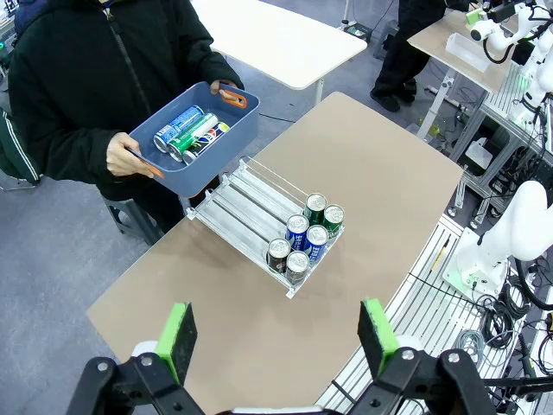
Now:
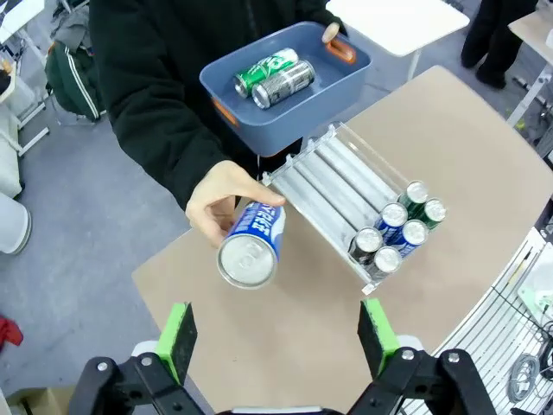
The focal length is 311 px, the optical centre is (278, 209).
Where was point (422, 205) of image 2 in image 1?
[322, 212]
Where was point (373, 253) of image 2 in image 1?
[285, 259]
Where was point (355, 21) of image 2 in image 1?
[259, 64]
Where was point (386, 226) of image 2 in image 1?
[293, 235]
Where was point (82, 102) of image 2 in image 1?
[22, 166]
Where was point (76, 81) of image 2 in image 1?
[15, 145]
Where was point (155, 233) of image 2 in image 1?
[104, 286]
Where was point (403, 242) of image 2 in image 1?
[310, 245]
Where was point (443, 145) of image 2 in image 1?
[344, 161]
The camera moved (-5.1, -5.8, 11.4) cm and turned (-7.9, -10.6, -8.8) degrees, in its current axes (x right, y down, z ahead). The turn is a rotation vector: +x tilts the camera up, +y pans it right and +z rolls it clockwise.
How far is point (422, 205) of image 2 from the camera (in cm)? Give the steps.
Match in image 1: (322, 212)
Lens distortion: too large to triangulate
Depth by eye: about 59.5 cm
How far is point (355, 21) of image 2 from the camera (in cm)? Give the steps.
Match in image 1: (259, 64)
Lens distortion: too large to triangulate
Depth by eye: about 104.5 cm
